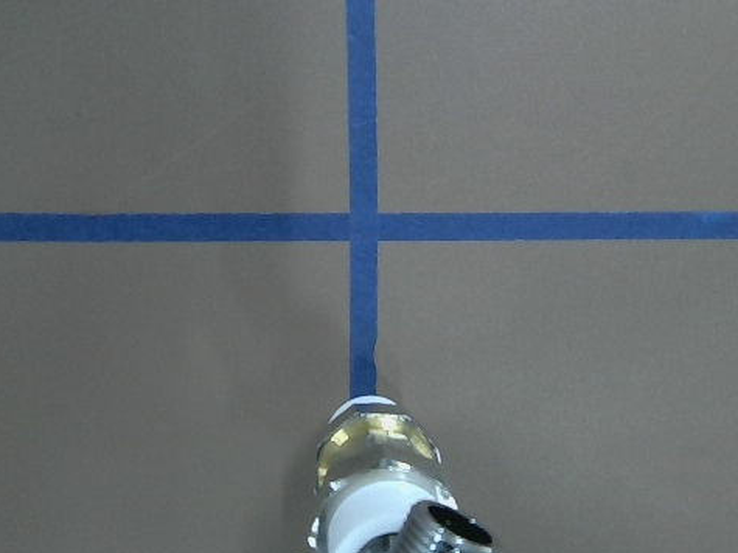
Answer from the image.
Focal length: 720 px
Point to any shiny threaded pipe, then give the depth in centimeters. -> (446, 547), 14.1 cm
At what distance from the camera does point (0, 530) appear in centimeters? Reply in plain English. -> 25.7 cm, roughly.
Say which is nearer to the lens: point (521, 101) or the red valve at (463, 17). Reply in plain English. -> I'd need a view that shows the red valve, and this one doesn't.
